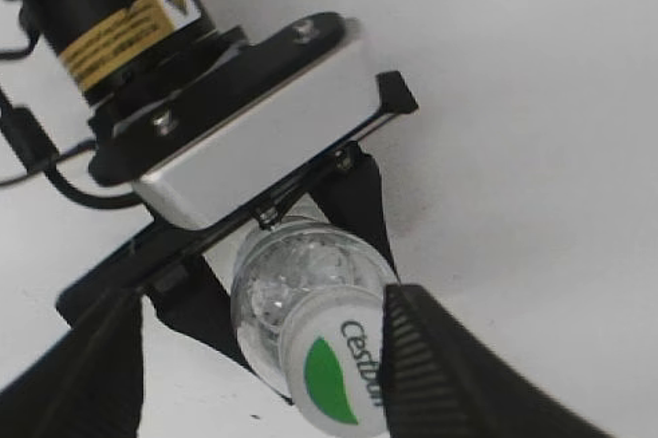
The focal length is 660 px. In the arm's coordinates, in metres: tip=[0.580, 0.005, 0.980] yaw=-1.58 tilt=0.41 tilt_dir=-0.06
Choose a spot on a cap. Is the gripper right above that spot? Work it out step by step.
Cap: at (341, 373)
Where the gripper would land: (256, 270)
Gap right in the picture ≈ 0.017 m
Gap up in the picture ≈ -0.014 m
Picture right, in the arm's axes = (cos(yaw), sin(yaw)) = (cos(-1.58), sin(-1.58)) = (-0.009, -1.000)
Picture up, in the arm's axes = (-sin(yaw), cos(yaw)) = (1.000, -0.009)
Move = gap right × picture right + gap up × picture up = 0.017 × (-0.009, -1.000) + (-0.014) × (1.000, -0.009) = (-0.014, -0.017) m
Target = tip + move = (0.580, 0.005) + (-0.014, -0.017) = (0.566, -0.012) m
Distance to move = √((-0.014)² + (-0.017)²) = 0.022 m
Lined up (within 0.02 m)? 0.022 ≥ 0.02, so no
